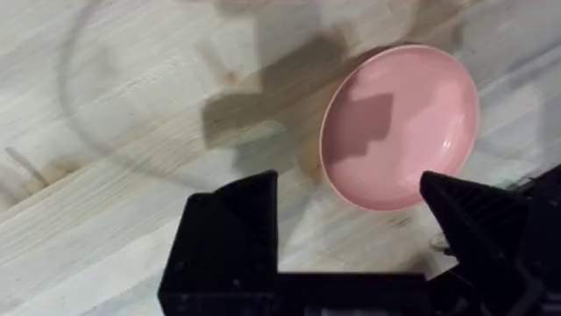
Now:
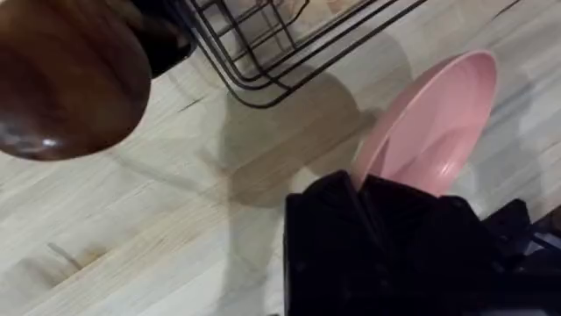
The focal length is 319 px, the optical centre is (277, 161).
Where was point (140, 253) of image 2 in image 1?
[121, 173]
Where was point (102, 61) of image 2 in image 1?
moved
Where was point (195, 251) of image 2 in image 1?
[188, 179]
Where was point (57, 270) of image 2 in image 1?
[18, 184]
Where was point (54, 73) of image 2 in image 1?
moved
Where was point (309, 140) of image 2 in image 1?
[340, 47]
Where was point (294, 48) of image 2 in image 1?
out of view
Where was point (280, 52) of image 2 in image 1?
out of view
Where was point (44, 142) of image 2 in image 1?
out of view
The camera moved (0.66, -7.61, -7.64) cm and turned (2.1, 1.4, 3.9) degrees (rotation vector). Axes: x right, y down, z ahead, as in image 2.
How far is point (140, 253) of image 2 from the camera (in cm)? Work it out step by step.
Same point in image 1: (121, 173)
Lens distortion: small
Without the rotation = (121, 173) rotated by (-2.1, -1.4, -3.9) degrees = (112, 196)
Disparity in y = 196 - 253 = -57 px
Pixels from centre = 196 - 161 = 35 px
Depth = (focal length * move down - pixels from centre * move ahead) / disparity = (319 * (-7.61) - 35 * (-7.64)) / (-57) = (-2427.59 - (-267.4)) / (-57) = -2160.19 / (-57) = 37.9 cm
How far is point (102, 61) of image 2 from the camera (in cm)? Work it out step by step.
Same point in image 1: it moved, so can't triangulate
Depth by eye ~ 12.7 cm
